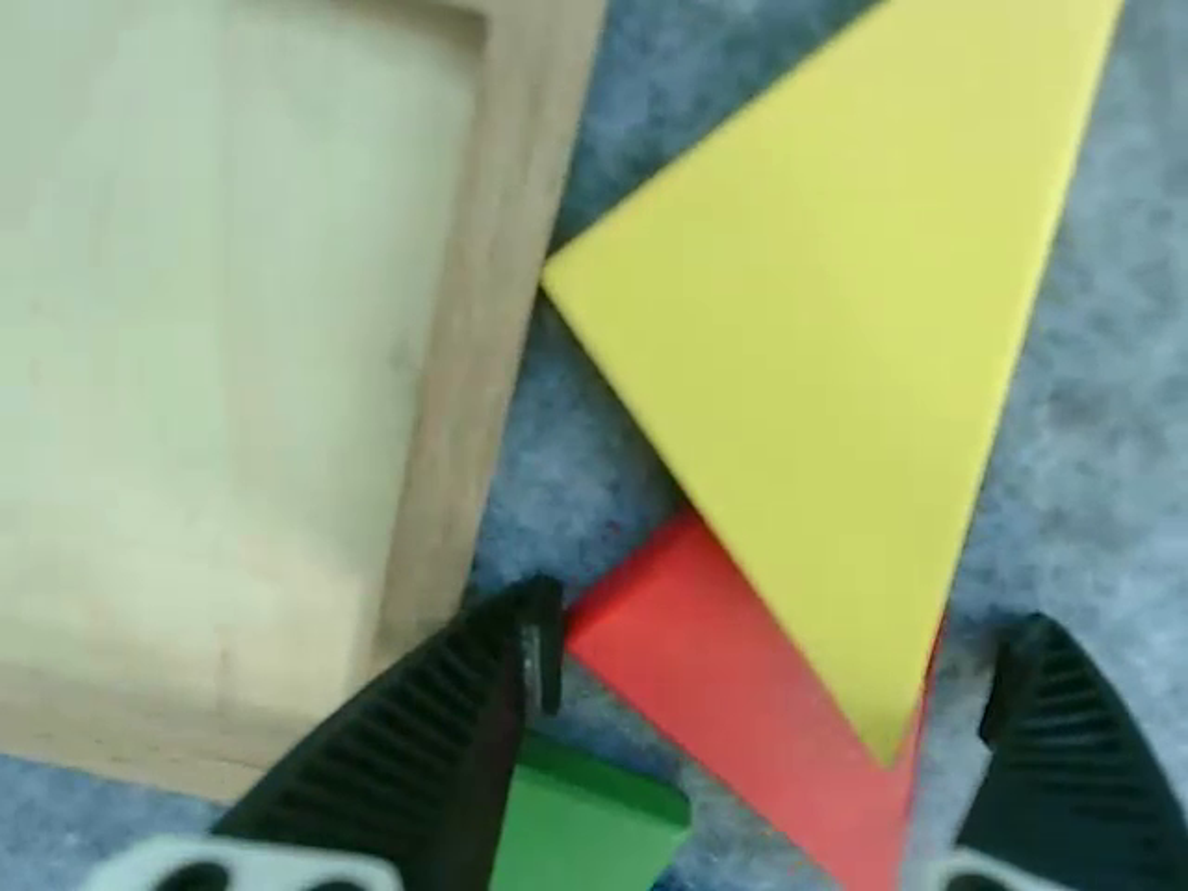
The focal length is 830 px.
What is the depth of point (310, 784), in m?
0.08
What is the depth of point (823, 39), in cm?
8.3
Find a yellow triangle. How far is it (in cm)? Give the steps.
Pixel: (802, 305)
Edges: (563, 251), (1007, 381)
Span in pixels = √((1007 − 563)² + (381 − 251)²) = 463 px
Real span ≈ 4.5 cm
Distance = focal length × real span ÷ span in pixels = 830 × 4.5 ÷ 463 = 8.1 cm
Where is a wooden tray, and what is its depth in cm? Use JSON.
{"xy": [279, 208], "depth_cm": 8.9}
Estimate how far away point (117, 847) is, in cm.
13.9
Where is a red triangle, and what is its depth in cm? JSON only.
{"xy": [674, 630], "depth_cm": 10.6}
